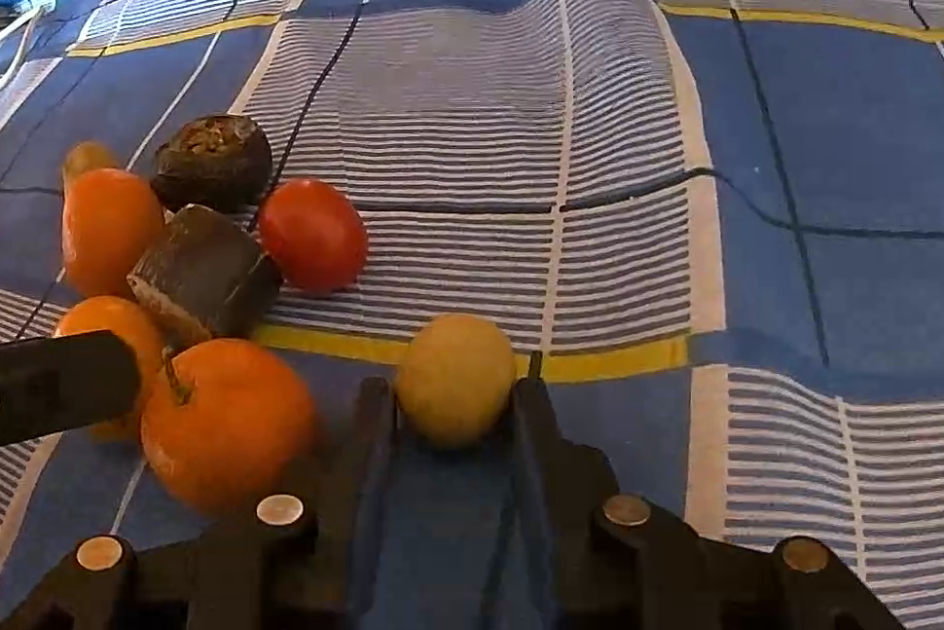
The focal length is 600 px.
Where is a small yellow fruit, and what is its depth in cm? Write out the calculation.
Location: (455, 371)
Edges: (418, 433), (492, 322)
Size in the image = √((492 - 418)² + (433 - 322)²) = 133 px
Actual size ≈ 2.6 cm
Depth = focal length · actual size / size in the image = 600 · 2.6 / 133 = 11.7 cm
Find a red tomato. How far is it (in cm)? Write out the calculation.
Location: (309, 226)
Edges: (279, 186), (348, 283)
Size in the image = √((348 - 279)² + (283 - 186)²) = 119 px
Actual size ≈ 3.0 cm
Depth = focal length · actual size / size in the image = 600 · 3.0 / 119 = 15.1 cm
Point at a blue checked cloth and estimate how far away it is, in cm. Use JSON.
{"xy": [851, 217], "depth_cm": 13.9}
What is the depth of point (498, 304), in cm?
14.5
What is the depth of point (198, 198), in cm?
16.9
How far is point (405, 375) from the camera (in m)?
0.115
